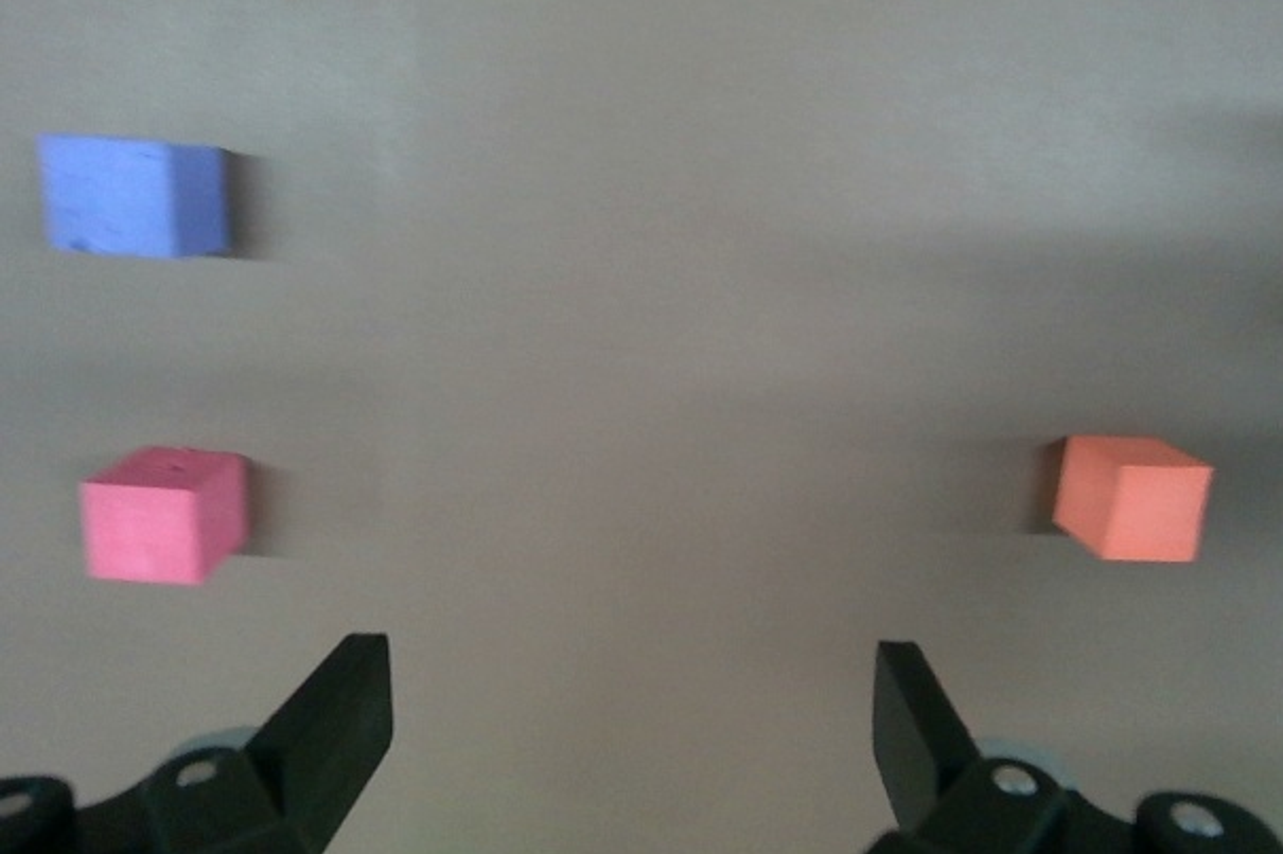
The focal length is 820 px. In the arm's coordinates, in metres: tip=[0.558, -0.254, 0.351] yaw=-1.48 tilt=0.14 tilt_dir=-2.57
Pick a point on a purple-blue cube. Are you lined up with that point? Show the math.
Purple-blue cube: at (124, 198)
Where the gripper would land: (630, 354)
Error right in the image ~ -0.256 m
Error up in the image ~ 0.103 m
Image right, in the arm's axes = (cos(yaw), sin(yaw)) = (cos(-1.48), sin(-1.48)) = (0.091, -0.996)
Image up, in the arm's axes = (-sin(yaw), cos(yaw)) = (0.996, 0.091)
Move = error right * image right + error up * image up = -0.256 * (0.091, -0.996) + 0.103 * (0.996, 0.091) = (0.079, 0.264) m
New position = tip + move = (0.558, -0.254) + (0.079, 0.264) = (0.637, 0.010) m
Length of the move = sqrt(0.079**2 + 0.264**2) = 0.276 m
Lined up (within 0.02 m)? 0.276 >= 0.02, so no
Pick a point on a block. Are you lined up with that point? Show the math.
Block: at (166, 513)
Where the gripper would land: (630, 354)
Error right in the image ~ -0.266 m
Error up in the image ~ -0.072 m
Image right, in the arm's axes = (cos(yaw), sin(yaw)) = (cos(-1.48), sin(-1.48)) = (0.091, -0.996)
Image up, in the arm's axes = (-sin(yaw), cos(yaw)) = (0.996, 0.091)
Move = error right * image right + error up * image up = -0.266 * (0.091, -0.996) + (-0.072) * (0.996, 0.091) = (-0.096, 0.258) m
New position = tip + move = (0.558, -0.254) + (-0.096, 0.258) = (0.462, 0.004) m
Length of the move = sqrt((-0.096)**2 + 0.258**2) = 0.275 m
Lined up (within 0.02 m)? 0.275 >= 0.02, so no
